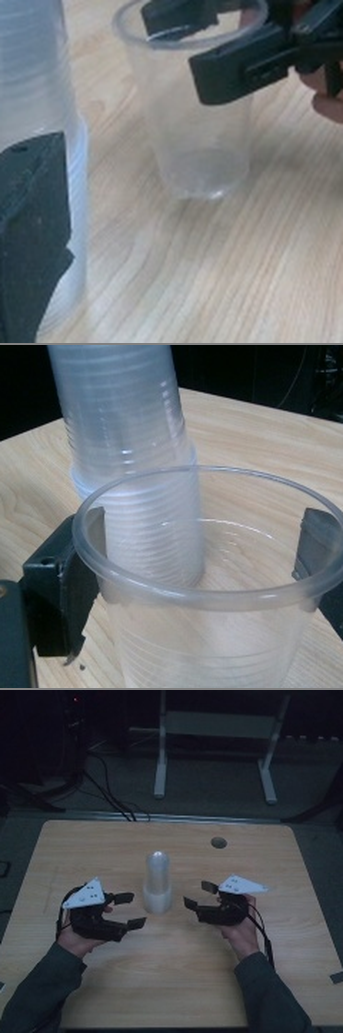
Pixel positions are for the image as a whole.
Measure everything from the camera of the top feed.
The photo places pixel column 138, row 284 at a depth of 0.25 m.
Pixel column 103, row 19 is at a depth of 0.49 m.
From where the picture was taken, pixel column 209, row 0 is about 0.25 m away.
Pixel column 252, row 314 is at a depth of 0.25 m.
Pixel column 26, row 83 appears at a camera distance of 0.15 m.
